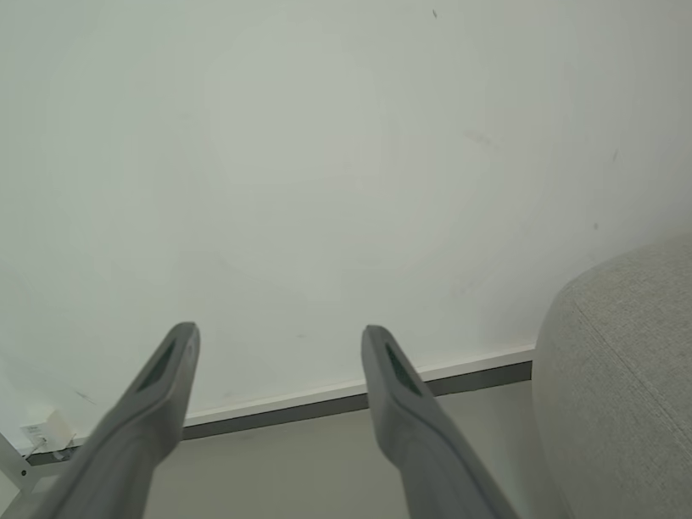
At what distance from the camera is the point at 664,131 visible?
0.60 m

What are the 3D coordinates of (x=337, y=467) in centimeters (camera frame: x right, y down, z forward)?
(-1.5, 36.8, 69.9)

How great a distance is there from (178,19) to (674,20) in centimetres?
60.6

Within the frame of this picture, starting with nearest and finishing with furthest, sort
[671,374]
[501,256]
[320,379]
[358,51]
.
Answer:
[671,374]
[358,51]
[501,256]
[320,379]

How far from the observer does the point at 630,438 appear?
0.29 meters

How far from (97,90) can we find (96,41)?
0.207 feet

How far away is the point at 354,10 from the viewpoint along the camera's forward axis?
1.819 ft

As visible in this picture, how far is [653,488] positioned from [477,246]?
441 millimetres

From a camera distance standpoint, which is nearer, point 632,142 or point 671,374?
point 671,374

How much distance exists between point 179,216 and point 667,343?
62.7 centimetres

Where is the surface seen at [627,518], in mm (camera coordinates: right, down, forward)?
(188, 172, 276)

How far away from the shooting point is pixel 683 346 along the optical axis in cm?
30.0

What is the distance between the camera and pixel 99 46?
22.49 inches

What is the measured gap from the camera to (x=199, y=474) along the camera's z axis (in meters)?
0.77

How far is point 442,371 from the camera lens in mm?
755

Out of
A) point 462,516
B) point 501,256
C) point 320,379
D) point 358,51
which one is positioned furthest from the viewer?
point 320,379

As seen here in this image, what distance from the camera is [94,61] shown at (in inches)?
22.79

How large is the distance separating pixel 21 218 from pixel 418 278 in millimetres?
705

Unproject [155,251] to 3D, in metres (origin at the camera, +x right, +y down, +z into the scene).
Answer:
(-0.334, -0.016, 0.692)

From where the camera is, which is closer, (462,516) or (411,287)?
(462,516)

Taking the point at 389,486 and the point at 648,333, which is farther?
the point at 389,486

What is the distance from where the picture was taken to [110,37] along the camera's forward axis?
567 millimetres

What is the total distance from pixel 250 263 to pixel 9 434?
853 millimetres
